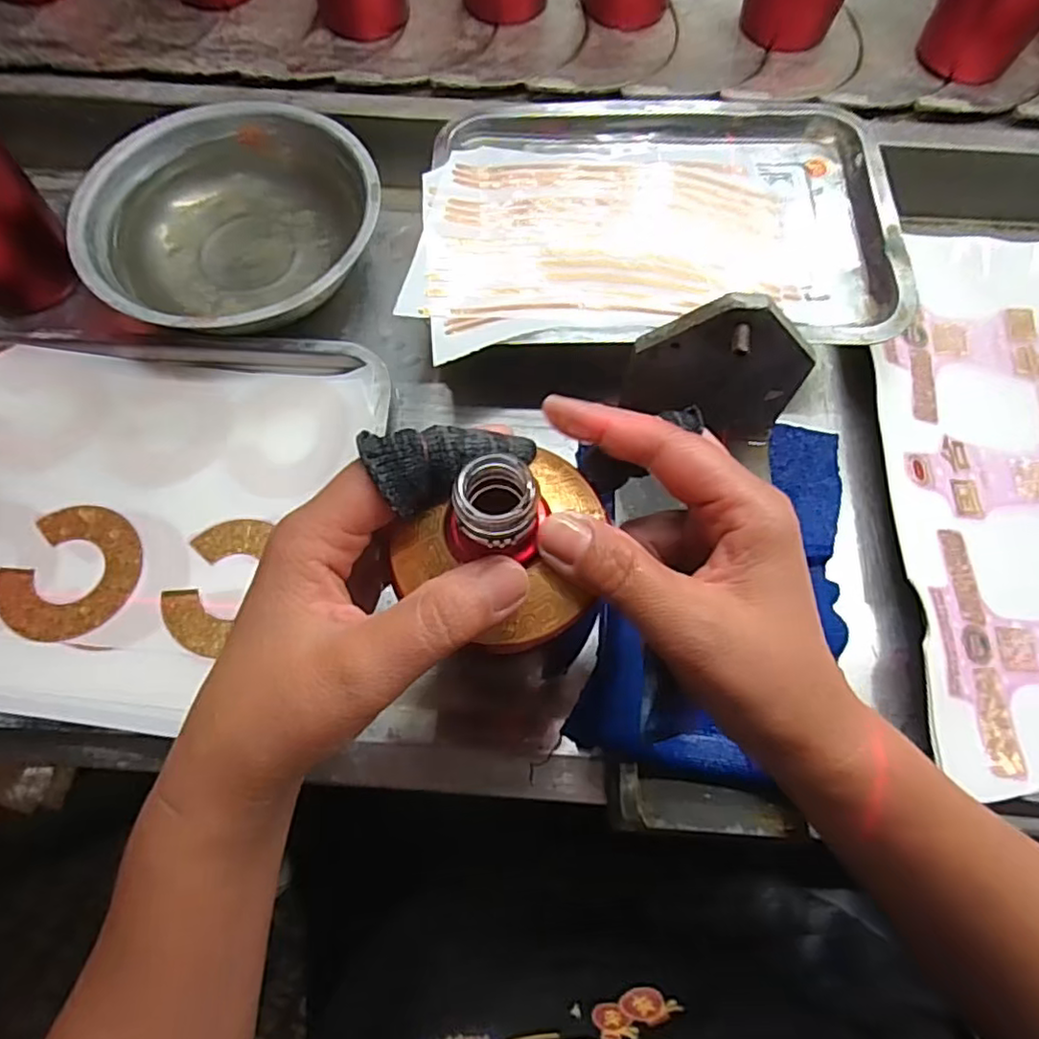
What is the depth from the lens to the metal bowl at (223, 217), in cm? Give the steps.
Opposite edges: (66, 215), (379, 215)
Actual span parallel to the image plane ≈ 21.9 cm
Apparent span = 379 - 66 = 313 px
Focal length ≈ 640 px
Distance = focal length * actual span / apparent span = 640 * 21.9 / 313 = 44.8 cm
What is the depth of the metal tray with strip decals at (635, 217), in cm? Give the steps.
Opposite edges: (417, 249), (902, 226)
Actual span parallel to the image plane ≈ 32.4 cm
Apparent span = sqrt((902 - 417)^2 + (249 - 226)^2) = 486 px
Distance = focal length * actual span / apparent span = 640 * 32.4 / 486 = 42.7 cm
